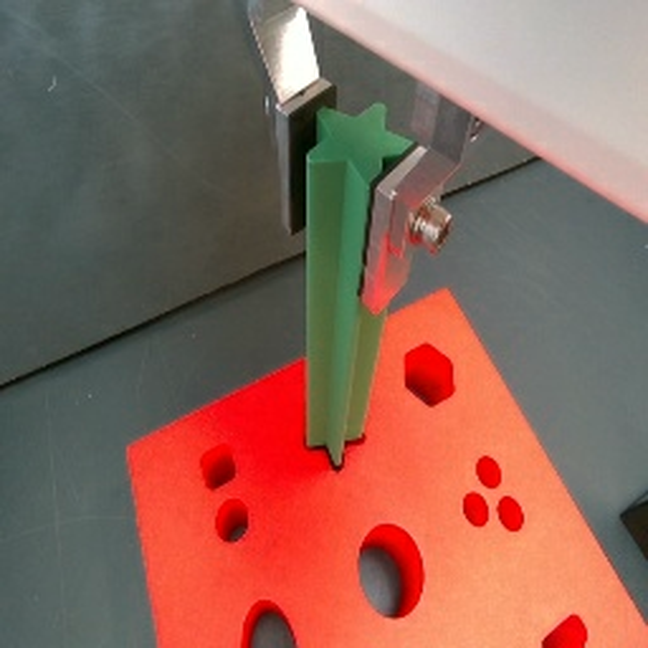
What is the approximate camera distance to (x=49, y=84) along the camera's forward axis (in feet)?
0.878

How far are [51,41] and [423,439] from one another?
1.025ft

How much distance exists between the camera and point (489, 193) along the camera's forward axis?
40.7cm

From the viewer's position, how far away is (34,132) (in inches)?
10.61

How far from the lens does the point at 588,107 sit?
0.199ft

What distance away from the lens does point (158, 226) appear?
30.5 cm

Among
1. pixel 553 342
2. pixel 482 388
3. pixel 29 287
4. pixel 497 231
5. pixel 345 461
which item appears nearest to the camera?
pixel 345 461

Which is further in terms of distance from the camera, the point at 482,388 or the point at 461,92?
the point at 482,388

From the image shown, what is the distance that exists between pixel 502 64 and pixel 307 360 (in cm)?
12.8

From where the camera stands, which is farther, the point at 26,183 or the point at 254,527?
the point at 26,183

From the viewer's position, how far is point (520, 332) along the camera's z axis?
13.26 inches

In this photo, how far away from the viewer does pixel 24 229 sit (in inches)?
10.92

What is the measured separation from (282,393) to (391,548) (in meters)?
0.097

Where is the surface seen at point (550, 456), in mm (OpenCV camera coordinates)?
(174, 73, 292)

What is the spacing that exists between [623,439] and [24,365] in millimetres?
455

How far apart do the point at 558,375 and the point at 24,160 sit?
41.8cm

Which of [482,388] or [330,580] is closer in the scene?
[330,580]

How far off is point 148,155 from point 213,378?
0.443ft

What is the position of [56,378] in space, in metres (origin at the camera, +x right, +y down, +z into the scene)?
(-0.198, 0.030, 0.300)

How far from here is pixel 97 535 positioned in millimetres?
255

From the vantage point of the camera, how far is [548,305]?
0.350 meters

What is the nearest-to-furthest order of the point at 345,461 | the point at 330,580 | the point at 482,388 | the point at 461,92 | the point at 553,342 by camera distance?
the point at 461,92
the point at 330,580
the point at 345,461
the point at 482,388
the point at 553,342

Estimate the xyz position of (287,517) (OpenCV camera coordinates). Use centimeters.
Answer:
(-1.6, 7.9, 21.8)
